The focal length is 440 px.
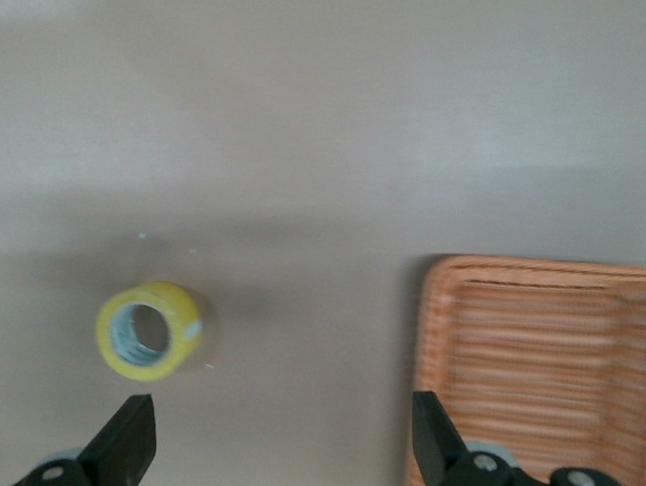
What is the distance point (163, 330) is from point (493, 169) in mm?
424

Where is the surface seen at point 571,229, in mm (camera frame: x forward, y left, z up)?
(471, -266, 15)

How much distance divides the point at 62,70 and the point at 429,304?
1.632ft

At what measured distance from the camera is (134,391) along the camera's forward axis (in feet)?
1.819

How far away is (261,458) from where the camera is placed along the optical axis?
540 mm

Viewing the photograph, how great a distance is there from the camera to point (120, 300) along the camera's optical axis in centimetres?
48.3

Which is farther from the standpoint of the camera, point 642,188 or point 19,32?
point 19,32

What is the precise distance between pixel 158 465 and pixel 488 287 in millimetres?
468

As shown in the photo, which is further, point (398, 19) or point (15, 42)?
point (15, 42)

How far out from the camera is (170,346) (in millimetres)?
486

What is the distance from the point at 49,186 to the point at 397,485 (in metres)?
0.560

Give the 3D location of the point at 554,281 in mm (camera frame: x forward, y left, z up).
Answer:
(462, -243, -40)

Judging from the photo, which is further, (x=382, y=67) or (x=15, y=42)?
(x=15, y=42)

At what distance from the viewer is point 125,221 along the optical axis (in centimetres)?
52.8

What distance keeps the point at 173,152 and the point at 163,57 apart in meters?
0.108

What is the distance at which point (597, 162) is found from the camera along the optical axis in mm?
460

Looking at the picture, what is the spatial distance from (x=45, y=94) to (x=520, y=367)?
0.639 m

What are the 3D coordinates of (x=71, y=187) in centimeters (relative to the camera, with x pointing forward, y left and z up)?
(52.7, 30.9, 6.8)

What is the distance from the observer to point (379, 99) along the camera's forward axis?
0.474 meters

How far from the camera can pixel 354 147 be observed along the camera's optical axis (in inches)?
19.04

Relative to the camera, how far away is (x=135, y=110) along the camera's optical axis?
50.5 cm
